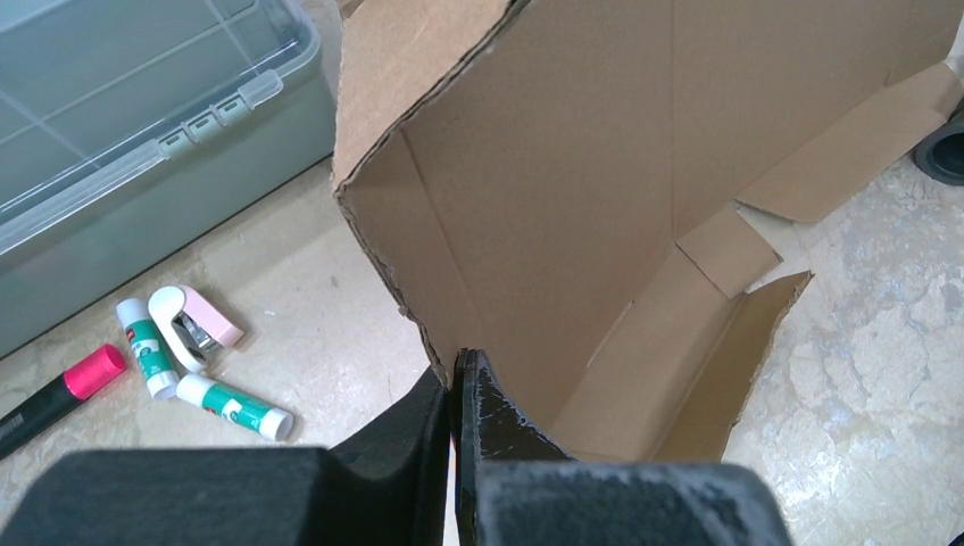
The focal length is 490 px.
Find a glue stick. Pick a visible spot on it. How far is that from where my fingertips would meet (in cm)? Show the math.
Where the fingertips would meet: at (464, 356), depth ≈ 14.8 cm
Glue stick: at (249, 412), depth ≈ 32.7 cm
Ahead = object depth - fingertip depth = 32.7 - 14.8 = 17.9 cm
Right of the fingertips ≈ -15.3 cm
Down from the fingertips ≈ 6.8 cm
Distance = sqrt(ahead^2 + right^2 + down^2) = sqrt(17.9^2 + (-15.3)^2 + 6.8^2) = 24.5 cm
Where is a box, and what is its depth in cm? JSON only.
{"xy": [168, 105], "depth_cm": 29.5}
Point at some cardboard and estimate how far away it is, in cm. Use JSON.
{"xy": [564, 127], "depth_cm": 18.9}
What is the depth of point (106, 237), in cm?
33.2
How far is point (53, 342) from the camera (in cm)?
37.6
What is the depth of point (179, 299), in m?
0.354
